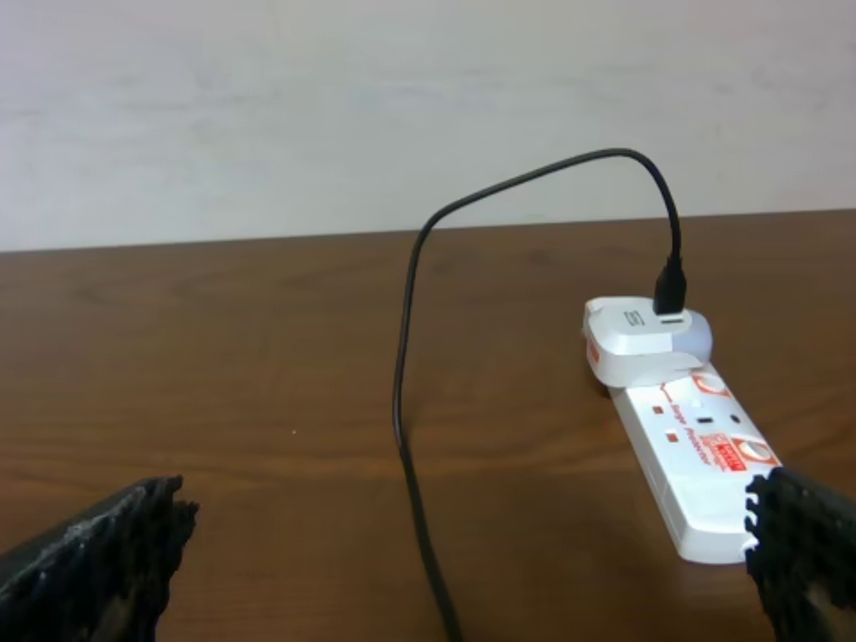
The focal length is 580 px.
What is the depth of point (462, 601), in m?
0.25
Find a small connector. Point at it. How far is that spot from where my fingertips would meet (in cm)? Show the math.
Where the fingertips would meet: pixel (453, 531), depth ≈ 9.5 cm
Small connector: pixel (671, 279), depth ≈ 33.3 cm
Forward = object depth − fingertip depth = 33.3 − 9.5 = 23.8 cm
Right of the fingertips ≈ 12.5 cm
Down from the fingertips ≈ -5.8 cm
Distance = √(forward² + right² + down²) = √(23.8² + 12.5² + (-5.8)²) = 27.5 cm
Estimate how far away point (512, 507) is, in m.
0.30
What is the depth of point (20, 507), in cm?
32.2
